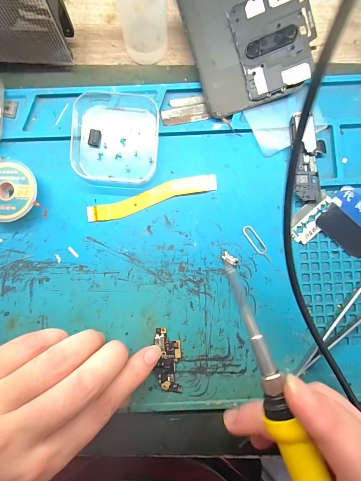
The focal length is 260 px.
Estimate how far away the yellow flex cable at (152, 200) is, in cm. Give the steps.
Edges: (87, 217), (216, 178)
True size ≈ 10.4 cm
Size in pixels = √((216 - 87)² + (217 - 178)²) = 135 px
Distance = focal length · true size / size in pixels = 260 · 10.4 / 135 = 20.0 cm
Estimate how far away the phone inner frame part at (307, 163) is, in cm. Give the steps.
Edges: (300, 112), (307, 203)
True size ≈ 7.0 cm
Size in pixels = √((307 - 300)² + (203 - 112)²) = 91 px
Distance = focal length · true size / size in pixels = 260 · 7.0 / 91 = 20.0 cm
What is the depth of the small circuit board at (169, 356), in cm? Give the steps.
Edges: (165, 328), (166, 391)
True size ≈ 4.6 cm
Size in pixels = √((166 - 165)² + (391 - 328)²) = 63 px
Distance = focal length · true size / size in pixels = 260 · 4.6 / 63 = 19.0 cm
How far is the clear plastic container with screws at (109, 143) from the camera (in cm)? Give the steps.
Edges: (114, 92), (114, 184)
True size ≈ 7.1 cm
Size in pixels = 184 - 92 = 92 px
Distance = focal length · true size / size in pixels = 260 · 7.1 / 92 = 20.1 cm
